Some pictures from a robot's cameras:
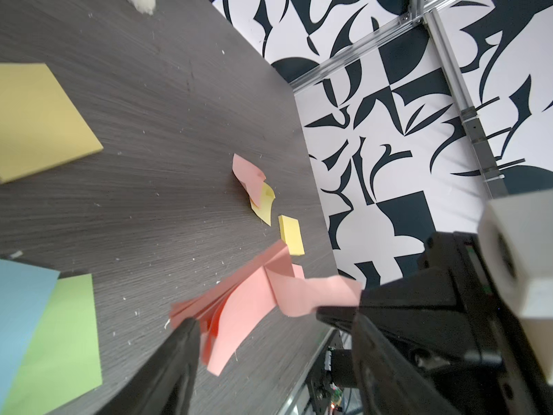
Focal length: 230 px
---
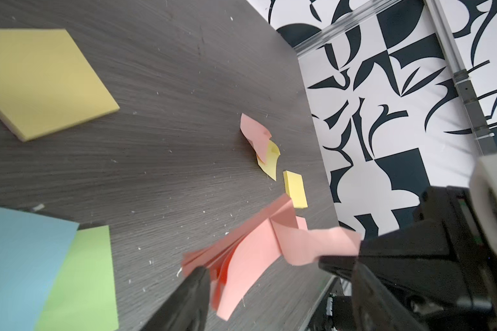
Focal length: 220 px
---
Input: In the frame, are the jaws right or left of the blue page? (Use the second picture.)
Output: Right.
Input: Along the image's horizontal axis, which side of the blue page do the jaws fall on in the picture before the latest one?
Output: Right.
